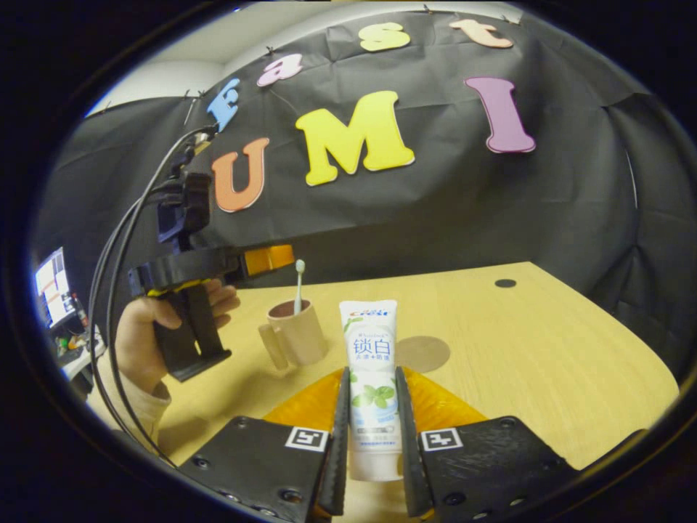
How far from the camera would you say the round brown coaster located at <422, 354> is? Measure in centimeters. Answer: 28.7
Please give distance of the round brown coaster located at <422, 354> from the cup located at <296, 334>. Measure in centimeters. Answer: 17.5
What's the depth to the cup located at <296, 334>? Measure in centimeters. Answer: 29.4
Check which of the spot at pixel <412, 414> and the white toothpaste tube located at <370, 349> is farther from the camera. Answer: white toothpaste tube located at <370, 349>
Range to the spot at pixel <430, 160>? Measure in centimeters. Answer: 55.8
